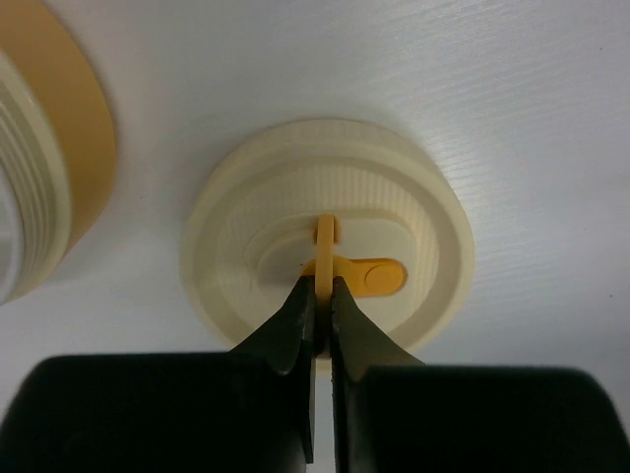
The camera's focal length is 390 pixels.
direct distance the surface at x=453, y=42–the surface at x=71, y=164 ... 125 mm
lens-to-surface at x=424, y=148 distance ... 147 mm
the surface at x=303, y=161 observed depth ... 128 mm
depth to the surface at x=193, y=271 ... 150 mm
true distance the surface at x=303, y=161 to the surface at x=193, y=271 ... 63 mm
